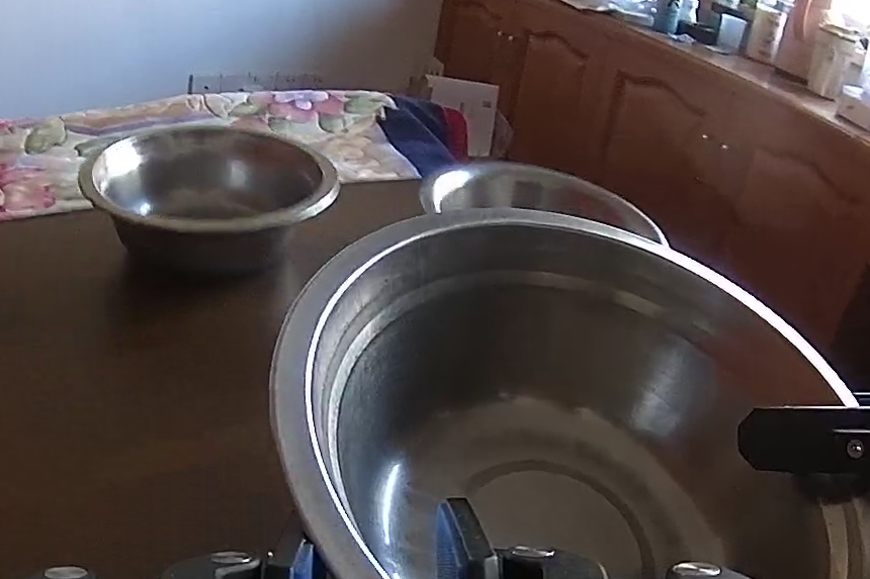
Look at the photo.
[request] Between saying the small steel bowl at pixel (198, 200) is on the photo's right and saying it is on the photo's left, which is accurate, the second or the first?
[A] the second [B] the first
[reply] [A]
[request] Would a gripper starting at the left edge of the image have more or less risk of hitting the small steel bowl at pixel (198, 200) than one at the right edge?
[A] more [B] less
[reply] [A]
